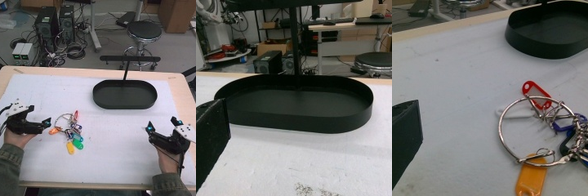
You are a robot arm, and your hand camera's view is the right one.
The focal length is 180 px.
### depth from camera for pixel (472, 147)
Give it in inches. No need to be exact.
About 7 inches.

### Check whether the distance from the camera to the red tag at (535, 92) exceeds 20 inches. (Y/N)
N.

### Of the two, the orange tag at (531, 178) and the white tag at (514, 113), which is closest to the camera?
The orange tag.

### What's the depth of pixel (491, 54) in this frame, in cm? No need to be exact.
About 31 centimetres.

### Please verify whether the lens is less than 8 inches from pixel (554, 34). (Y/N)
N.

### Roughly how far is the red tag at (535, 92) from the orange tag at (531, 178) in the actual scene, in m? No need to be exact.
About 0.11 metres.

